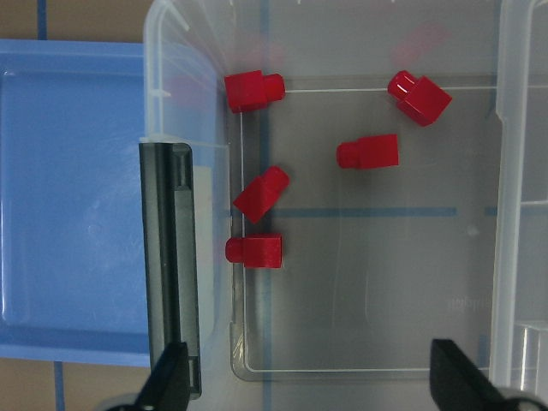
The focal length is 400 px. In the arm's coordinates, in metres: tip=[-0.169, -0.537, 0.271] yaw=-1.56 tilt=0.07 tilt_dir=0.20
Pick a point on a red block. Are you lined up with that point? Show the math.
Red block: at (421, 98)
Where the gripper would land: (293, 249)
Gap right in the picture ~ 0.126 m
Gap up in the picture ~ 0.149 m
Picture right, in the arm's axes = (cos(yaw), sin(yaw)) = (cos(-1.56), sin(-1.56)) = (0.011, -1.000)
Picture up, in the arm's axes = (-sin(yaw), cos(yaw)) = (1.000, 0.011)
Move = gap right * picture right + gap up * picture up = 0.126 * (0.011, -1.000) + 0.149 * (1.000, 0.011) = (0.150, -0.124) m
Target = tip + move = (-0.169, -0.537) + (0.150, -0.124) = (-0.019, -0.661) m
Length of the move = sqrt(0.150**2 + (-0.124)**2) = 0.195 m
Lined up (within 0.02 m)? 0.195 >= 0.02, so no
